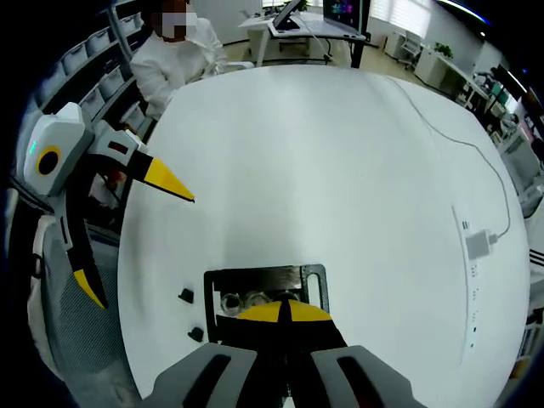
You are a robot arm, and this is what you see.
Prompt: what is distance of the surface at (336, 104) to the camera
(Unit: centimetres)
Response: Approximately 29.0 centimetres.

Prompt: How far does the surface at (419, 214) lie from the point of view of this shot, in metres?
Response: Maybe 0.205 metres.

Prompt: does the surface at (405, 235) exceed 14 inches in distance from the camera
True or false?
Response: False.

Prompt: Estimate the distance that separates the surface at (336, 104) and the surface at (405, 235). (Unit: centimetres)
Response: approx 26.4 centimetres

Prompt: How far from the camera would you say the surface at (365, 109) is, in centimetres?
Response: Roughly 28.6 centimetres.

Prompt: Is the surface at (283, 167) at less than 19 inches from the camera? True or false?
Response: True.

